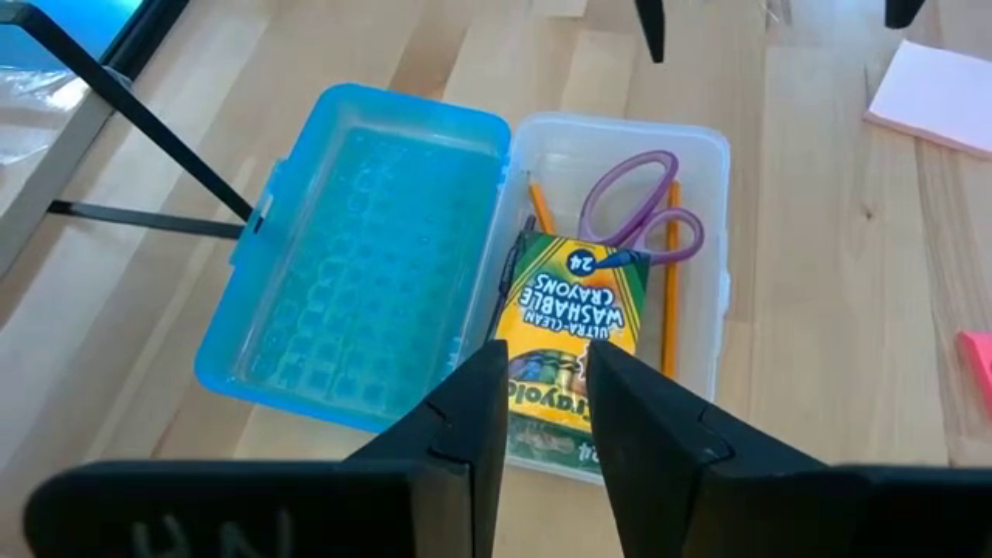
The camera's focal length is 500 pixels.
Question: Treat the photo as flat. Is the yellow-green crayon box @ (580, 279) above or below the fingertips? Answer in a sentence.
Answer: In the photo, the yellow-green crayon box @ (580, 279) is above the fingertips.

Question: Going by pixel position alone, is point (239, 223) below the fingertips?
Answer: No.

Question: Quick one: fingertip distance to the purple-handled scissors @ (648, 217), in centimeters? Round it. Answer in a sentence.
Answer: The separation between the fingertips and the purple-handled scissors @ (648, 217) measures 22 cm.

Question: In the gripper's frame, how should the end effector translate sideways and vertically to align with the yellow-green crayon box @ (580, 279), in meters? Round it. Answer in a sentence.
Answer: In the gripper's own frame, pointing the fingers straight at the yellow-green crayon box @ (580, 279) calls for a shift of 0.03 m right and 0.03 m down.

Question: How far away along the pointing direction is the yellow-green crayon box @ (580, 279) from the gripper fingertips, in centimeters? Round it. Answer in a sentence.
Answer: Along the gripper's pointing direction, the yellow-green crayon box @ (580, 279) lies ahead of the fingertips by 15 cm.

